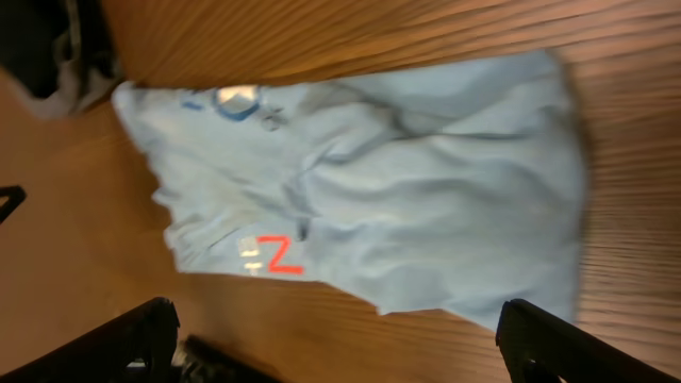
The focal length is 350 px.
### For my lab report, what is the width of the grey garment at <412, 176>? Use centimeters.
Somewhere near 16.4 centimeters.

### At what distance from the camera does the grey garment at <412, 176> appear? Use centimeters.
20.3 centimeters or so.

